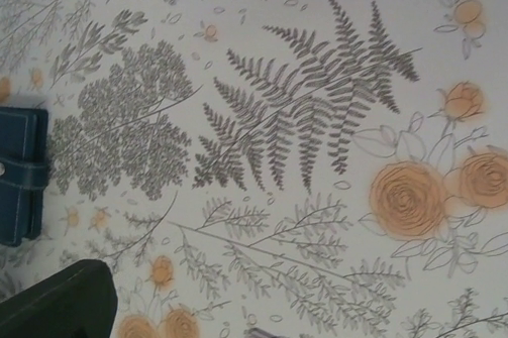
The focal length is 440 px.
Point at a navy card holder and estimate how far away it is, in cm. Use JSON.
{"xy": [8, 183], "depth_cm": 33.3}
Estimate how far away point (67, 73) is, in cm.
33.4
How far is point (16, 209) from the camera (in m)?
0.33
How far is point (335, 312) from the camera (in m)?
0.24
